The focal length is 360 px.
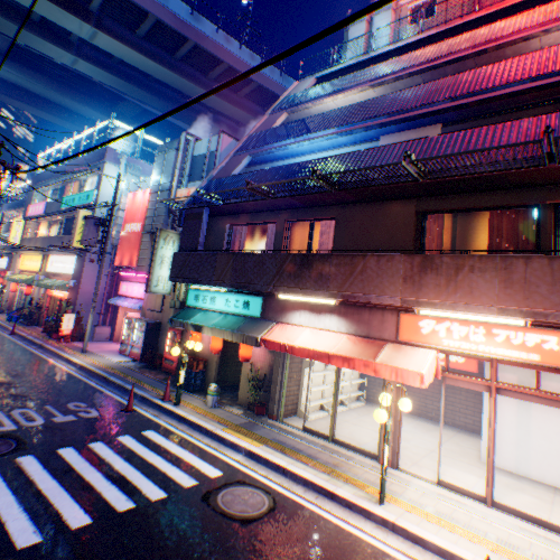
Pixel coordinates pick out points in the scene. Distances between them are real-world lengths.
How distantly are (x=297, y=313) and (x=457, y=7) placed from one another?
53.0ft

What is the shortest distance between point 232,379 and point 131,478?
341 inches

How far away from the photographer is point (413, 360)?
29.2ft

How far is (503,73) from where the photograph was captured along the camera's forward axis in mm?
9909

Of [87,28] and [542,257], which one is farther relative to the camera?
[87,28]

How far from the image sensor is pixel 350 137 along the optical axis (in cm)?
1327

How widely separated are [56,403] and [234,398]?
19.8 feet

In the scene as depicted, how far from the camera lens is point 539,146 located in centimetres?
627

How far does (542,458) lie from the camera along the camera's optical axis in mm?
10025

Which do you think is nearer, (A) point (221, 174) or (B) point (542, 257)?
(B) point (542, 257)

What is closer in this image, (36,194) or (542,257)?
(542,257)

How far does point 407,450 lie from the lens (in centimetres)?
1117

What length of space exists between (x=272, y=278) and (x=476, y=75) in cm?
899

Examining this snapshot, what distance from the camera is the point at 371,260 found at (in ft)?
30.0

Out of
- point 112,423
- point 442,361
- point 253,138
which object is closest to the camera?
point 112,423

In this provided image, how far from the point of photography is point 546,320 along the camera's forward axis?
23.9 ft

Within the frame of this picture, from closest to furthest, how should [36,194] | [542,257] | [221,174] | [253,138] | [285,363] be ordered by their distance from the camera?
[542,257] → [285,363] → [221,174] → [253,138] → [36,194]

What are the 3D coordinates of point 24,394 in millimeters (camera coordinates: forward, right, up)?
(12544, -8592, -3785)

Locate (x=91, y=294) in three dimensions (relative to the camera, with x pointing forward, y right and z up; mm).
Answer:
(23574, -12227, -793)

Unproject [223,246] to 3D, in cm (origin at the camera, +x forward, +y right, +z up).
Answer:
(1497, -236, 145)

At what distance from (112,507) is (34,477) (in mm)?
2020

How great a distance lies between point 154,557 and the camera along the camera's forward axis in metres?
5.96

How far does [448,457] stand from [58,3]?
35.8 meters
